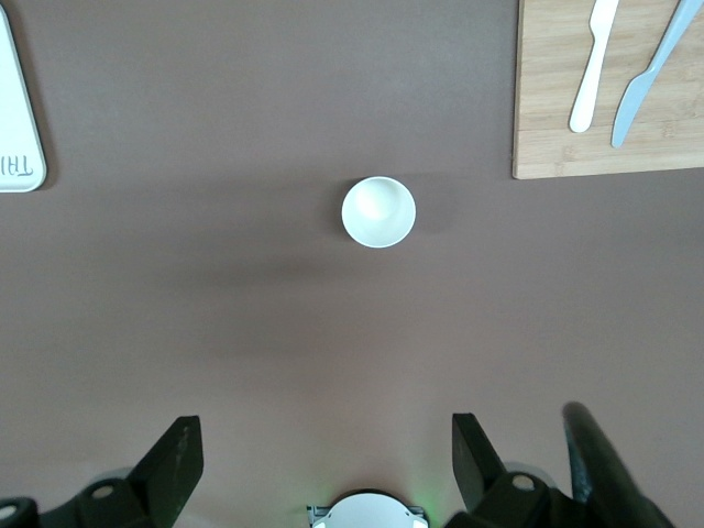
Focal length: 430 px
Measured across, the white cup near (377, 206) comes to 0.078 m.
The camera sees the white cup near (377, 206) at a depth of 0.508 m.
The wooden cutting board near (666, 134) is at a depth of 0.478 m.
